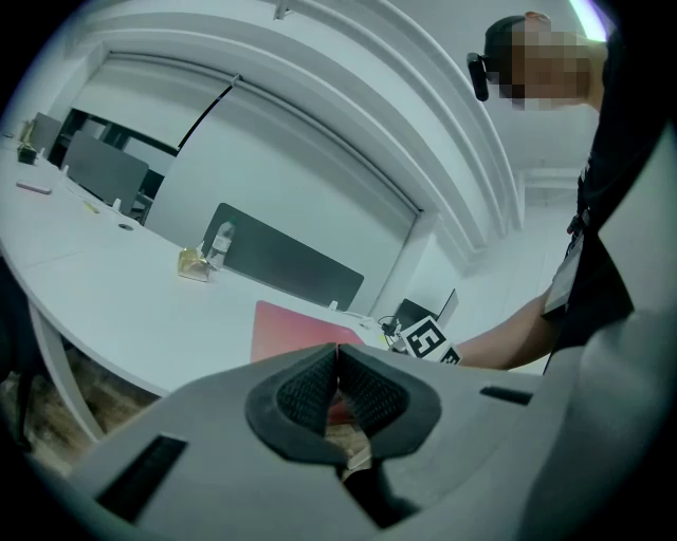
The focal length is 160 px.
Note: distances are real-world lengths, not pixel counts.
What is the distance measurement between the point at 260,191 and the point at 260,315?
74.9 centimetres

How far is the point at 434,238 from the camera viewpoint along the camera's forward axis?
123.0 centimetres

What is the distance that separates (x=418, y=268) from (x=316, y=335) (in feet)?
3.343

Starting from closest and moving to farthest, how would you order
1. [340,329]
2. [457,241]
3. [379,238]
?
1. [340,329]
2. [379,238]
3. [457,241]

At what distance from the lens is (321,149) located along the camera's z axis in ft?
3.003

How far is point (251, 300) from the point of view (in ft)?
1.602

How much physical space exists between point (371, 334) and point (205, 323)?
72.6cm

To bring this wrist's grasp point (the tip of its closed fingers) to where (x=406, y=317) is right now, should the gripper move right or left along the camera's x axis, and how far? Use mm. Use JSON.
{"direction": "right", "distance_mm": 518}

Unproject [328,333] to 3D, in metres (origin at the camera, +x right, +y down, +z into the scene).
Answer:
(-0.038, 0.240, 0.561)

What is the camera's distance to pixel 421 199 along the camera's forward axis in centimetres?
120.8

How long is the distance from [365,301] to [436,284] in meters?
0.731

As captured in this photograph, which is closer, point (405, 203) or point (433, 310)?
point (405, 203)

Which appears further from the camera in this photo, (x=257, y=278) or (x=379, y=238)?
(x=379, y=238)

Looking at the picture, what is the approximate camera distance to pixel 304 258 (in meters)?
0.737

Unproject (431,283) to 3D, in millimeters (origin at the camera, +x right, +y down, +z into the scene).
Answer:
(846, 142, 1342)

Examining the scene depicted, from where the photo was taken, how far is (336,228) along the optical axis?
3.532 feet

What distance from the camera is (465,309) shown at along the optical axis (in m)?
1.546

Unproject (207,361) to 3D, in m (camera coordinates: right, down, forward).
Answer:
(-0.214, 0.154, 0.195)

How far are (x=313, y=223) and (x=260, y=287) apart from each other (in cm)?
55.0

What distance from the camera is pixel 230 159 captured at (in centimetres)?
71.2

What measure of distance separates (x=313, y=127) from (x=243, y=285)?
42.42 inches

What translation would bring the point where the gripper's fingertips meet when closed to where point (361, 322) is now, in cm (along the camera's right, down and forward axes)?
(12.2, 26.5, 78.5)

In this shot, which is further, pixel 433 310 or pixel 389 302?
pixel 433 310

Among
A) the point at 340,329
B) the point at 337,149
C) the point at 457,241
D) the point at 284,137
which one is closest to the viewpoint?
the point at 340,329

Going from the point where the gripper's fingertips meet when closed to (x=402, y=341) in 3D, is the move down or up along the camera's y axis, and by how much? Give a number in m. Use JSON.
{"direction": "down", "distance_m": 0.073}

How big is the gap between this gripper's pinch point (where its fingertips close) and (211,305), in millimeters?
401

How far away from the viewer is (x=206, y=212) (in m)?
0.727
